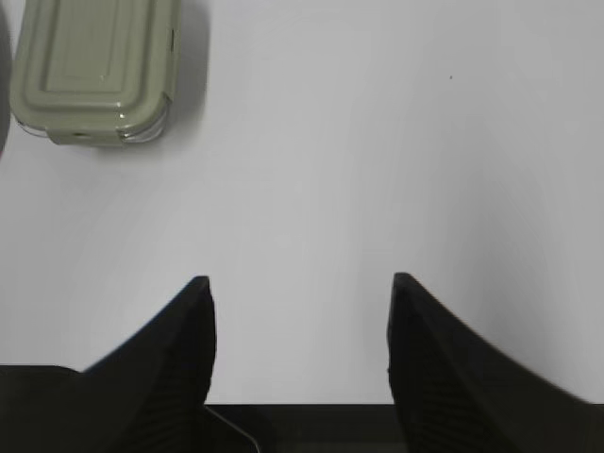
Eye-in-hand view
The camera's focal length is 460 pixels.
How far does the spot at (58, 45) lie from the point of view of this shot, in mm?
About 318 mm.
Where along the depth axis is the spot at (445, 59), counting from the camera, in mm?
About 401 mm.
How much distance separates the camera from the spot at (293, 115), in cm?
About 37.9 cm.
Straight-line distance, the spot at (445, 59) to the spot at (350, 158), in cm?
About 12.5 cm.
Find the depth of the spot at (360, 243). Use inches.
About 13.9 in.
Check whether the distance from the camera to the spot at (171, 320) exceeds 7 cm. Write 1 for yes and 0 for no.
1
